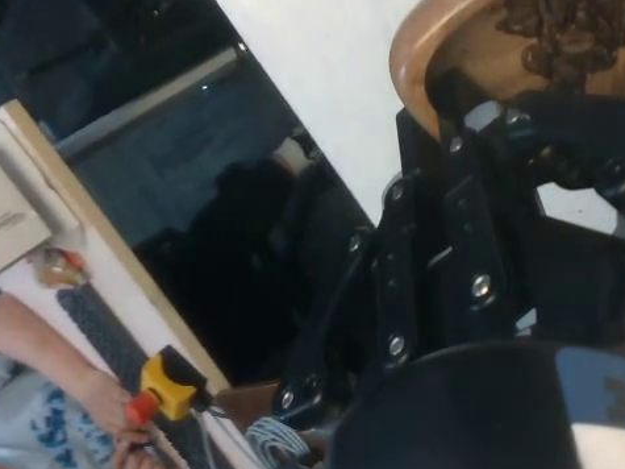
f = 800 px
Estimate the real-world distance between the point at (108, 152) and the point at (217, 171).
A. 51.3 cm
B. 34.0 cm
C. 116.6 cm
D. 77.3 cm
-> A
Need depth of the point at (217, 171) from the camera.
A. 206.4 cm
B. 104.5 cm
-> A
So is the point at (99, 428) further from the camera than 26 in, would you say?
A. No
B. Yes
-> B
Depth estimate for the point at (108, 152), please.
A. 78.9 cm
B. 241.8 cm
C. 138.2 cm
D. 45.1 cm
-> B
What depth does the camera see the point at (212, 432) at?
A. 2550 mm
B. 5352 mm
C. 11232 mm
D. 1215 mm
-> D
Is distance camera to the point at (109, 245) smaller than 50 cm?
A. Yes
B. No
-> B
